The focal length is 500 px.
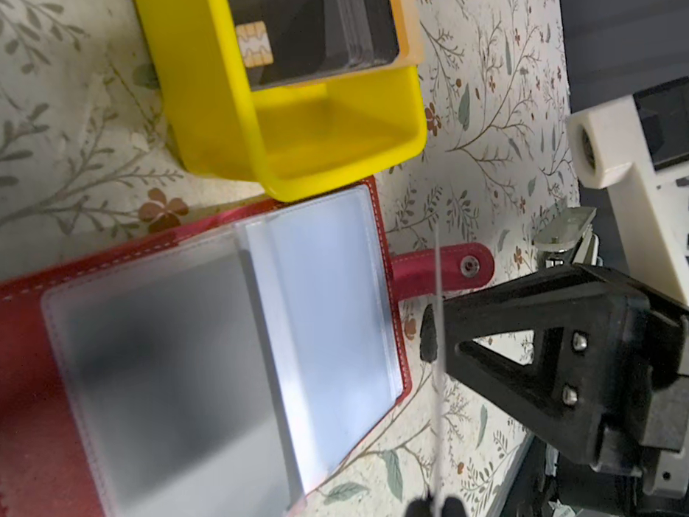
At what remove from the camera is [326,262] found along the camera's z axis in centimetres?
19.5

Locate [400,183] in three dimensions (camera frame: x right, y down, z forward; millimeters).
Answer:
(31, -37, 260)

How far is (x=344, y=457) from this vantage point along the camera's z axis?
0.670 ft

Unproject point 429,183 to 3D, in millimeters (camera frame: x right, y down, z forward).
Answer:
(52, -41, 285)

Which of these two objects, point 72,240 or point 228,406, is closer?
point 72,240

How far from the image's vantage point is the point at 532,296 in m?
0.200

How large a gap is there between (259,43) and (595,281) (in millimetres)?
154

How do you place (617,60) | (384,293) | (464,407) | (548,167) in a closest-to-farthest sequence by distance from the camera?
(384,293), (464,407), (548,167), (617,60)

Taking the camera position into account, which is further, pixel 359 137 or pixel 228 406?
pixel 359 137

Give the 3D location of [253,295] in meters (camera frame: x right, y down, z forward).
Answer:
(-0.027, 0.011, 0.167)

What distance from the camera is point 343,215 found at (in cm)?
20.3

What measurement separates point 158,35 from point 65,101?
0.029 meters

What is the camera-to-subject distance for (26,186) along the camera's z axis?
131 mm

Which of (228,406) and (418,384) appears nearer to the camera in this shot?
(228,406)

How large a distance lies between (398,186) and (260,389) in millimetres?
129

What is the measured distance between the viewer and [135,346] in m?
0.138

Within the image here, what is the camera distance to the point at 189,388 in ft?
0.490

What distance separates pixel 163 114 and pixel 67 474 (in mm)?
91

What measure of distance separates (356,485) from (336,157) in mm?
136

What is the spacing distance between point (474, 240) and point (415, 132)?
0.502 ft

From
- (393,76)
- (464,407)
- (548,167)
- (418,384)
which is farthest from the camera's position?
(548,167)

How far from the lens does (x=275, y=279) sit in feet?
0.572

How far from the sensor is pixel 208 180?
0.555 feet
